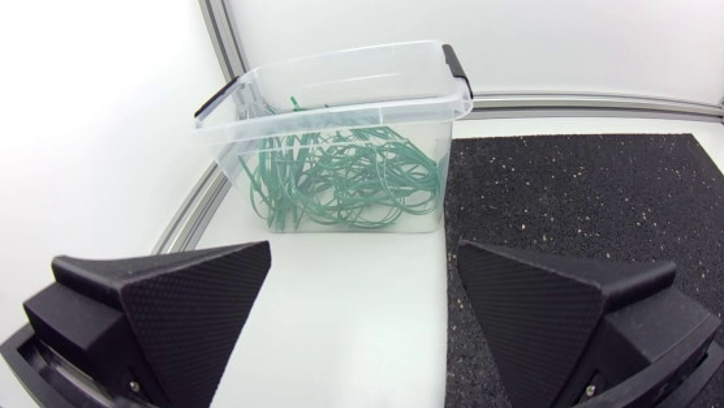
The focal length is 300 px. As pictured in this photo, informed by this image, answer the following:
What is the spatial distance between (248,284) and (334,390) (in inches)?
7.81

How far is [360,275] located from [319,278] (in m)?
0.046

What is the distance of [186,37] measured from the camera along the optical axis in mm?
384

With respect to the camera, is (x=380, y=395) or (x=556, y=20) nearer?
(x=380, y=395)

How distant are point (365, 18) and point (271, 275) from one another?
437mm

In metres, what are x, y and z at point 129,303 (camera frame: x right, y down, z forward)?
(-0.045, 0.021, 0.042)

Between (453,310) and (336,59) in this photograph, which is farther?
(336,59)

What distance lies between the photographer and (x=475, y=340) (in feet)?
0.746

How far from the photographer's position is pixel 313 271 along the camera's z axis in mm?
330

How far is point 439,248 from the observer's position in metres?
0.321

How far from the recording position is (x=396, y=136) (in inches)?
9.38

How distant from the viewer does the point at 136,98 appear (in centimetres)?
30.7

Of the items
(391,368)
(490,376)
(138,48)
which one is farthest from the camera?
(138,48)

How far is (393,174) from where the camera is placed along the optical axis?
0.897ft

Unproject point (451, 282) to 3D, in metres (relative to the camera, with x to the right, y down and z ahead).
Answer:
(0.087, 0.078, 0.274)

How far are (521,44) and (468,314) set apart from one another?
46.7cm

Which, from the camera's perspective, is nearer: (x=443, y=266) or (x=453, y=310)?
(x=453, y=310)

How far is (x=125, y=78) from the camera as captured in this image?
28.1 cm

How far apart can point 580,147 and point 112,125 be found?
678 millimetres

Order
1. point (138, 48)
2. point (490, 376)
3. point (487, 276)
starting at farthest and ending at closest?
point (138, 48), point (490, 376), point (487, 276)

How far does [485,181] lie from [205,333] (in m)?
0.364

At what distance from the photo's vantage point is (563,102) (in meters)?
0.440

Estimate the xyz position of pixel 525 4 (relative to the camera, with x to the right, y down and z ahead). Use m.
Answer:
(0.288, -0.337, 0.368)
